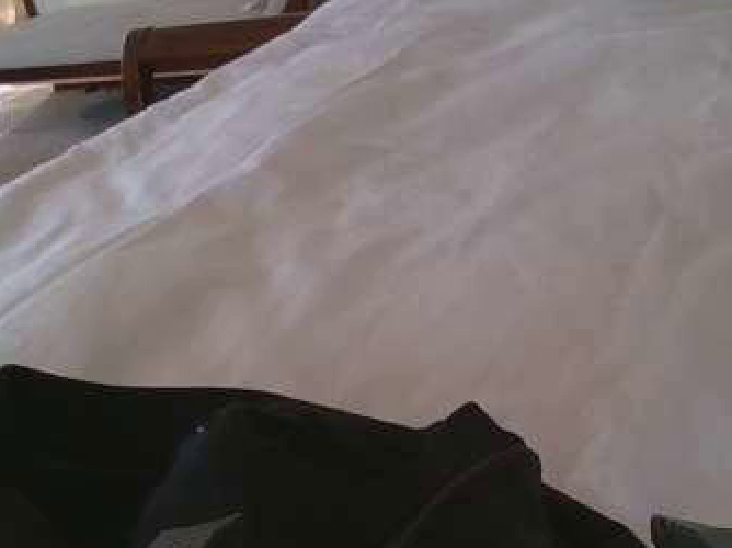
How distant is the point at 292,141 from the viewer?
688mm

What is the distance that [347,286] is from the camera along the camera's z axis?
0.47m

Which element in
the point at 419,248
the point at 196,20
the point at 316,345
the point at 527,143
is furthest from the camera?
the point at 196,20

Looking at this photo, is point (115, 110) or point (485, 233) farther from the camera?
point (115, 110)

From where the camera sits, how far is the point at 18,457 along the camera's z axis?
0.950ft

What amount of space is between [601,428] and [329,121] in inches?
17.87

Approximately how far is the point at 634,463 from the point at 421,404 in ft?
0.30

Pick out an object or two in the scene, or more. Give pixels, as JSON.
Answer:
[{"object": "black T-shirt", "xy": [332, 481]}]

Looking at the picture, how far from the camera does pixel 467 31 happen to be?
939 millimetres

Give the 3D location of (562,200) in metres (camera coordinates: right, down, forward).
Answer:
(0.118, -0.044, 0.515)

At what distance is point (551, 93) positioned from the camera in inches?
27.99

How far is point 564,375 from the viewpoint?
1.182 ft

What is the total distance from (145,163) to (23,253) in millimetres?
172

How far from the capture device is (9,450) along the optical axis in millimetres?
291

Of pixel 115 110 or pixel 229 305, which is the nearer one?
pixel 229 305

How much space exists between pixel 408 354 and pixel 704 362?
13.0cm

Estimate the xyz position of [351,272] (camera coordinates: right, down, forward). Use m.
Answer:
(-0.007, 0.000, 0.481)

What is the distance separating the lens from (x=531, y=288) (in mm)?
428
